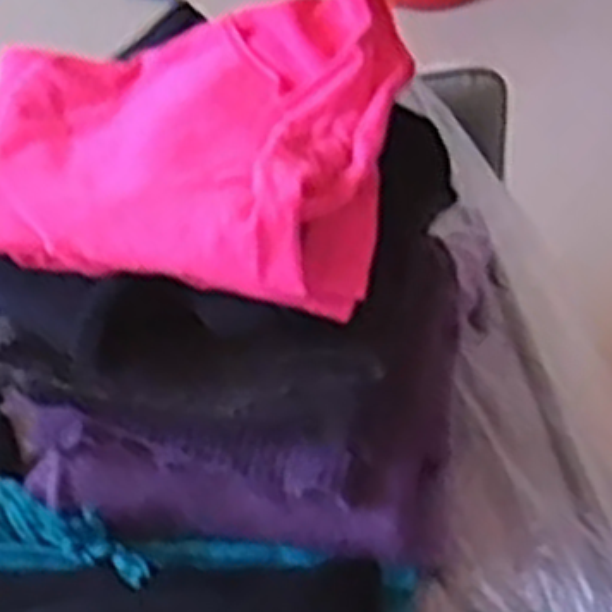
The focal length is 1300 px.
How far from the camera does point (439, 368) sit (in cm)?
81.5

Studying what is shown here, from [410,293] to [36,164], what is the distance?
23.2 cm

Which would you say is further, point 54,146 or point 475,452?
point 475,452

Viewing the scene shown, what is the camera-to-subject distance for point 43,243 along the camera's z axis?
0.687 m

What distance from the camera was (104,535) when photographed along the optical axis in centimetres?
76.9

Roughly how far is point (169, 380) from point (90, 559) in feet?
0.391

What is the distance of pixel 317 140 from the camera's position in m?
0.690

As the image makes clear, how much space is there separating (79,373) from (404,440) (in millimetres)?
196

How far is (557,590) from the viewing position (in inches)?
30.77

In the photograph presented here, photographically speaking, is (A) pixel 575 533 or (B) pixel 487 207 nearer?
(A) pixel 575 533

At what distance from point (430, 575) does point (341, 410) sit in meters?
0.139

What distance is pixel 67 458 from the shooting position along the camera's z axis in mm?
767

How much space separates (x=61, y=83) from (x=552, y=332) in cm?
42.5

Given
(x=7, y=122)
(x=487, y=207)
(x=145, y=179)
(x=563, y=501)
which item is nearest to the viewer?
(x=145, y=179)

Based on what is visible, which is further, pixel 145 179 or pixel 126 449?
pixel 126 449

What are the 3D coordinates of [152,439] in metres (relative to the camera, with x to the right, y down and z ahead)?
(-0.090, 0.078, 0.760)

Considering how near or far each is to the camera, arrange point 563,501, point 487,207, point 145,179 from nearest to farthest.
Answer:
point 145,179 → point 563,501 → point 487,207

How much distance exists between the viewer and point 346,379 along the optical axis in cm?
71.9

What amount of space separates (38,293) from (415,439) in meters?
0.240

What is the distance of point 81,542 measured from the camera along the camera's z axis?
0.766 m

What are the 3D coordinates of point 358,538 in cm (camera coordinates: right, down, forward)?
(3.1, 13.6, 75.6)

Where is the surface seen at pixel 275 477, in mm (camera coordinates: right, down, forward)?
(-17, 100, 757)

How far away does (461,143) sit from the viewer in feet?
3.584
